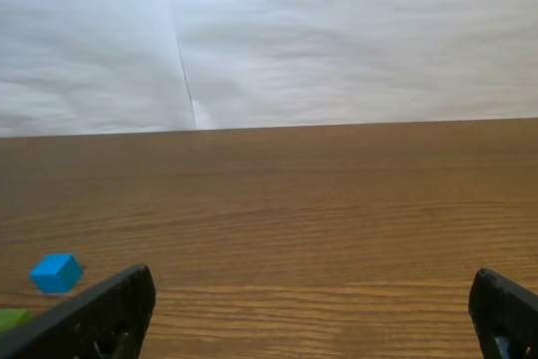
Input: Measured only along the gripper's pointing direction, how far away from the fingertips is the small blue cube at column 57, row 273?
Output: About 152 mm along the axis.
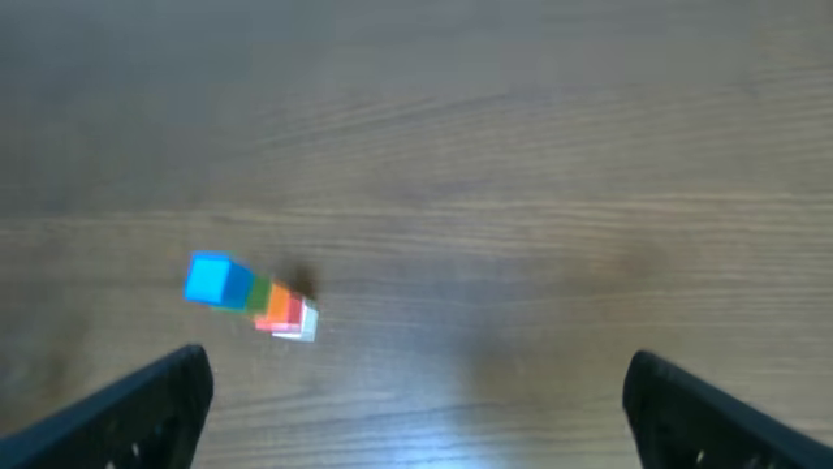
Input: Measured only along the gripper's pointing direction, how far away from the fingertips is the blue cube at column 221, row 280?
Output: About 138 mm along the axis.
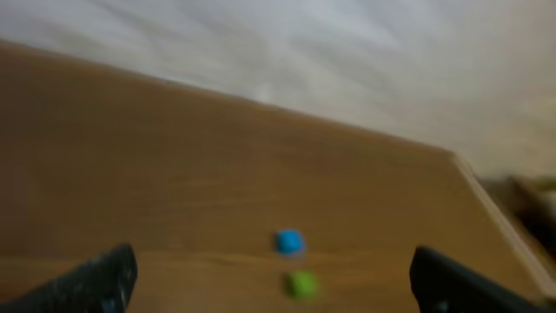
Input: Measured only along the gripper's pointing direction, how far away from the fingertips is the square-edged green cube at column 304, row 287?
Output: About 177 mm along the axis.
